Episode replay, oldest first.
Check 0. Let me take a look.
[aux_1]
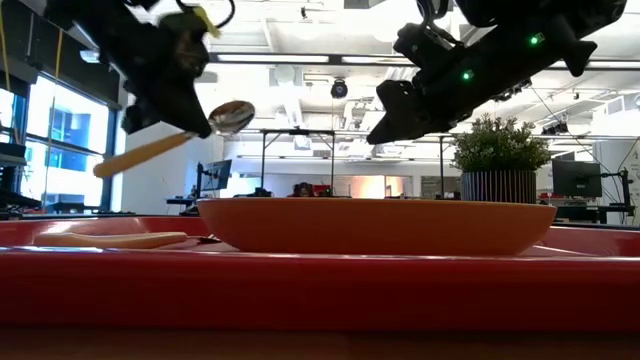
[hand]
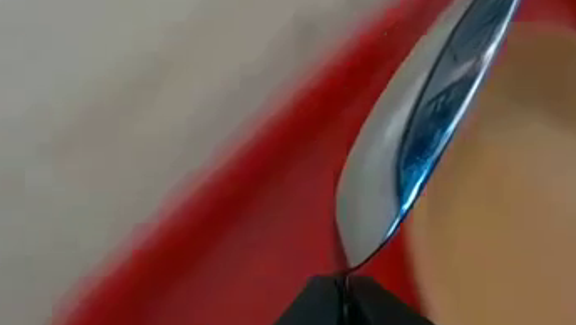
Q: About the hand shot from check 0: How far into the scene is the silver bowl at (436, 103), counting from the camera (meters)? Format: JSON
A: {"estimate_m": 0.101}
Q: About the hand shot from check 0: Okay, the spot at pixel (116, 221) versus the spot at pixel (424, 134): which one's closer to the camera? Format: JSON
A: {"estimate": "spot at pixel (424, 134)"}
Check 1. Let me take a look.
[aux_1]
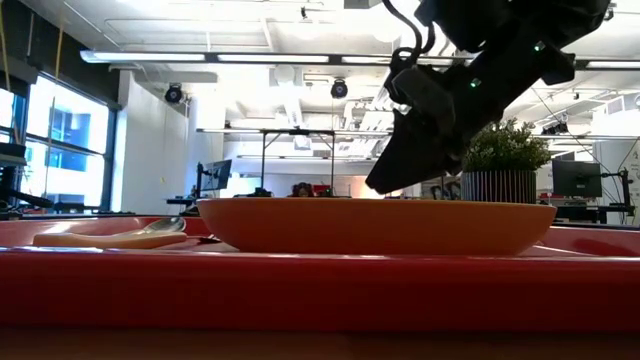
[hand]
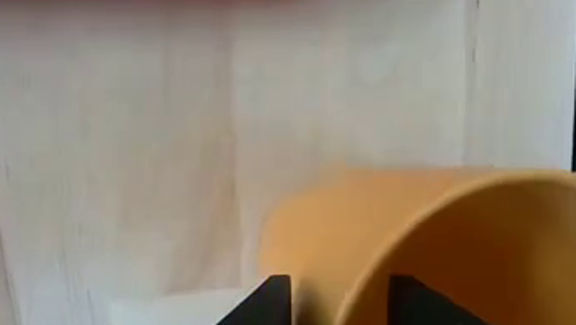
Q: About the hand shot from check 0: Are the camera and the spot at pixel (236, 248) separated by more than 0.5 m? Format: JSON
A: {"estimate": false}
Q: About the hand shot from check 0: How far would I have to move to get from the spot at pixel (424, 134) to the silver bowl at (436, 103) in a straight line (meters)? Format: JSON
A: {"estimate_m": 0.006}
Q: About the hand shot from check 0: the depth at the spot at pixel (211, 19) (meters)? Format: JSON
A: {"estimate_m": 0.282}
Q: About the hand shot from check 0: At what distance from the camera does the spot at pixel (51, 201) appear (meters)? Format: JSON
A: {"estimate_m": 0.224}
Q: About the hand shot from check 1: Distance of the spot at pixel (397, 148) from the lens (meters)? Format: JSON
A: {"estimate_m": 0.220}
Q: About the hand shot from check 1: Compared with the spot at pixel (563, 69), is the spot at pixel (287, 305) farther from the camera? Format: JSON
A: {"estimate": false}
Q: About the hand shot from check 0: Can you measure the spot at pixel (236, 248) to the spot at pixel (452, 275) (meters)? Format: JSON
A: {"estimate_m": 0.108}
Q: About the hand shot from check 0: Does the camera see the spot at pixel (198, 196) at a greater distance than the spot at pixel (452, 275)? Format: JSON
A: {"estimate": false}
